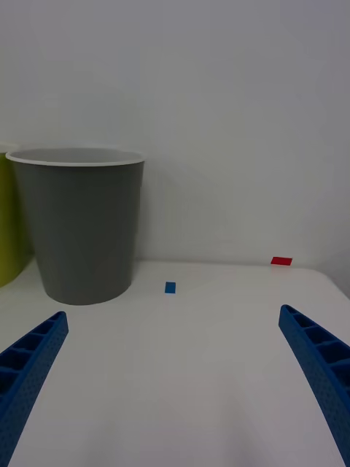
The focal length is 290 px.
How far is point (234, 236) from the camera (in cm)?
61.1
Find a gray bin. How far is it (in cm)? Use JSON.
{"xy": [82, 226], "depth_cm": 40.2}
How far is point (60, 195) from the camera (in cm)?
37.5
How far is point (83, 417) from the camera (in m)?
0.290
